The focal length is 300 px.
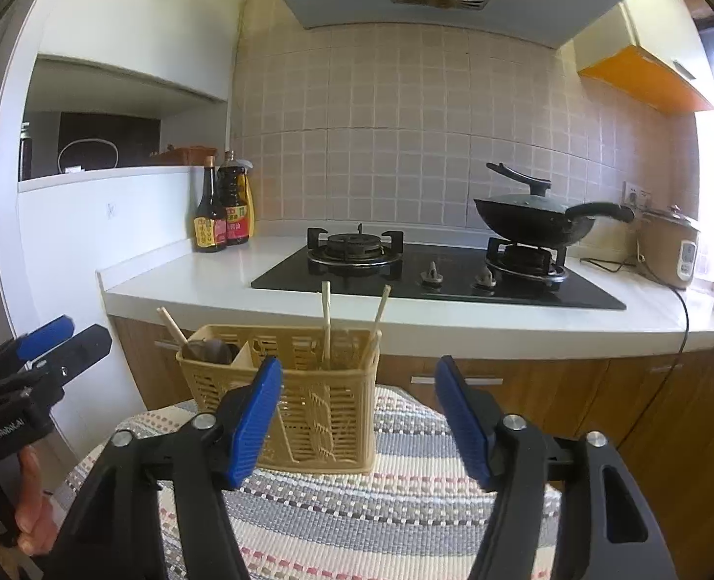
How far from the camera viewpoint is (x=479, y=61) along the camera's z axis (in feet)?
2.289

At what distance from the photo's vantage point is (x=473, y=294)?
46.5 cm

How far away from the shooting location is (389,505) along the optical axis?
0.241m

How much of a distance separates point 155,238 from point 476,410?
79.3 centimetres

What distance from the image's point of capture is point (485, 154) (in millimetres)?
810

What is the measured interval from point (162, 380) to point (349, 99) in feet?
3.033

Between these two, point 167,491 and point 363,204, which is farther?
point 363,204

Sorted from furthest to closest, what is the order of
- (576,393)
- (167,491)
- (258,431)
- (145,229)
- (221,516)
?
(145,229), (576,393), (167,491), (258,431), (221,516)

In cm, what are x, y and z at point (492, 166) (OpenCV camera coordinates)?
(29.9, -27.3, 57.8)

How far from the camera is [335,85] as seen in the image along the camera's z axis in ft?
2.615

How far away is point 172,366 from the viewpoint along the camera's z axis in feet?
1.654

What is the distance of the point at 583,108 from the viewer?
2.218 ft

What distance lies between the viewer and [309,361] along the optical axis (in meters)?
0.306

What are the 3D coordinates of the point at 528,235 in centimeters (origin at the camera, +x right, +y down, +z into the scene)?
(35.7, -11.3, 54.8)

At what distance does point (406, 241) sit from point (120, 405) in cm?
92.0

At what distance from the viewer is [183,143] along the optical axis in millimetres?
885

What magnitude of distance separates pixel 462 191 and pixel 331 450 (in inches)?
32.77

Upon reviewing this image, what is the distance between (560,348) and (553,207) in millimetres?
301

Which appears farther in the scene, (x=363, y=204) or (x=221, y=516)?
(x=363, y=204)

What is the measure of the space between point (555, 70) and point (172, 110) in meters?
1.352

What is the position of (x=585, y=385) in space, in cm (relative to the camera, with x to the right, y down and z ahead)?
(40.4, 16.9, 40.1)

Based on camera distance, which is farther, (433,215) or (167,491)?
(433,215)

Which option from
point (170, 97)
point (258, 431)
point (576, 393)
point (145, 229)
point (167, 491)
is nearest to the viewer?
point (258, 431)
